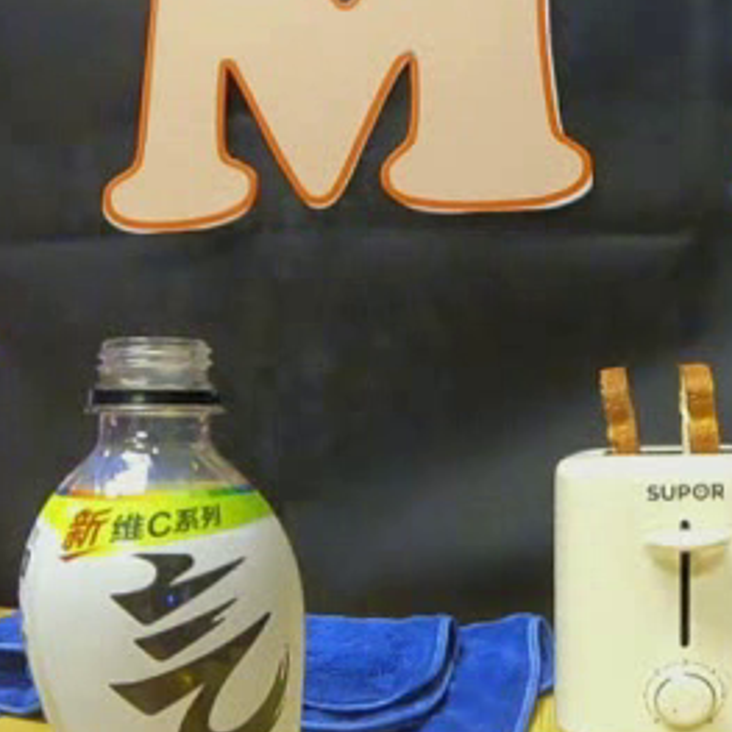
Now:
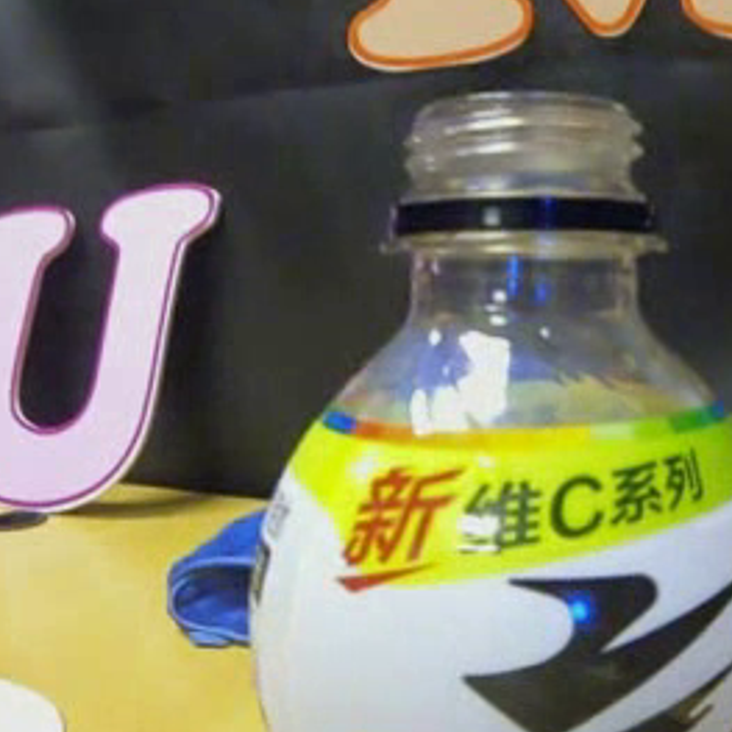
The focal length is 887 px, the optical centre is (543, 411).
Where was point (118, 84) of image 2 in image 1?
out of view
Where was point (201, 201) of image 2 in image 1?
out of view
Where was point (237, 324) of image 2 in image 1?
out of view
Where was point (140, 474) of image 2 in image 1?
out of view
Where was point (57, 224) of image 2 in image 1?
out of view
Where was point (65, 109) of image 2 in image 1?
out of view
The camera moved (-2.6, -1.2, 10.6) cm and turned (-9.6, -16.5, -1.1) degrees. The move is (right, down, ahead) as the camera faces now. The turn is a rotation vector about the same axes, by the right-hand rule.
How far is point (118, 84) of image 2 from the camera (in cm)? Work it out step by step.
Match in image 1: out of view, so can't triangulate
Depth by eye ≈ 68.9 cm
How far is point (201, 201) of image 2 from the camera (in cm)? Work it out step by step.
Match in image 1: out of view, so can't triangulate
Depth by eye ≈ 66.7 cm
